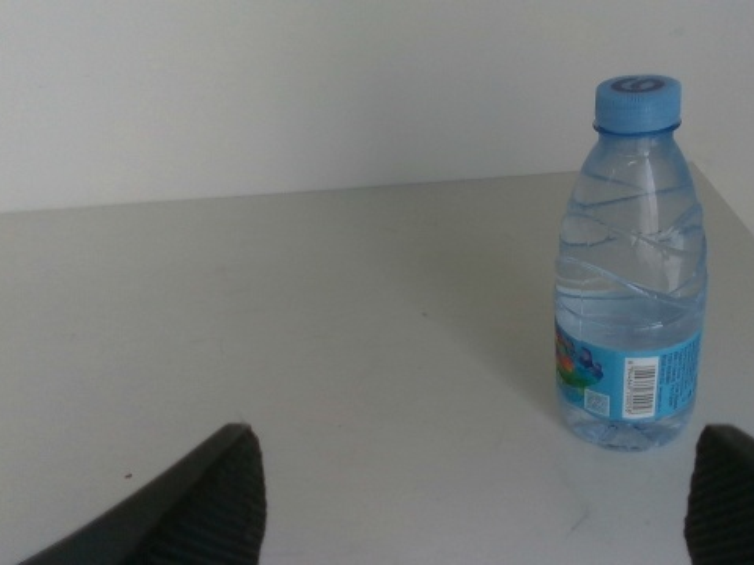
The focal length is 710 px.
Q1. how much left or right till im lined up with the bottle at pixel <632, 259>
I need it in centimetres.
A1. 7.2 to the right

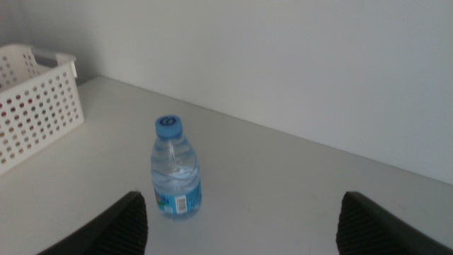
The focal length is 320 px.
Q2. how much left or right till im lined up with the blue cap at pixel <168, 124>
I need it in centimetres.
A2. 7.5 to the left

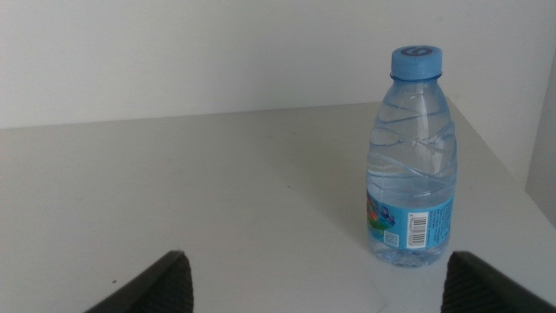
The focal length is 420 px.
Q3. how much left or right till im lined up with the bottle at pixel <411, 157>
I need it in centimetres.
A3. 7.3 to the right

